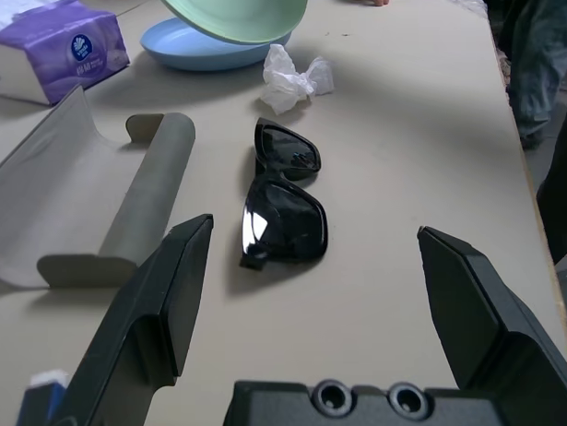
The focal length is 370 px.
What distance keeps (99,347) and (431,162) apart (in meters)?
0.273

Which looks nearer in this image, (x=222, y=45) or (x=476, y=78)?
(x=476, y=78)

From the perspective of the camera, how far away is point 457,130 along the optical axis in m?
0.319

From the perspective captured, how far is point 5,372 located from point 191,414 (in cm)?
9.5

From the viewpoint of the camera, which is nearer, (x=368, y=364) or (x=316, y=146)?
(x=368, y=364)

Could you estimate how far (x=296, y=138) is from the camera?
0.294 m

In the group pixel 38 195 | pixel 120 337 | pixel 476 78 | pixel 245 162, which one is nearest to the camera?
pixel 120 337

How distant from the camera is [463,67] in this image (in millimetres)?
411

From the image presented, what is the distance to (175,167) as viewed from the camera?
263 millimetres

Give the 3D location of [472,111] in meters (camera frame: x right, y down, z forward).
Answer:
(0.179, -0.097, 0.342)

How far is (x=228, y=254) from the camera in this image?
0.227m

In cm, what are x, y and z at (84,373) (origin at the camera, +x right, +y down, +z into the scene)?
(-3.7, 3.0, 6.6)

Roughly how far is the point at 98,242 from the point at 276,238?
0.117 metres

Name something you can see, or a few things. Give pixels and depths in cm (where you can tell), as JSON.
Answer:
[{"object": "case", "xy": [89, 204], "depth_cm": 26.0}, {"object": "tissue", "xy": [295, 73]}, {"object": "sunglasses", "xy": [284, 194], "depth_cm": 23.6}]

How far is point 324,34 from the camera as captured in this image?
0.510m

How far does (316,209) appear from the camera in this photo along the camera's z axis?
0.236 m

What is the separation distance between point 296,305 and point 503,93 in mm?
322

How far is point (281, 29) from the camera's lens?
1.387 feet
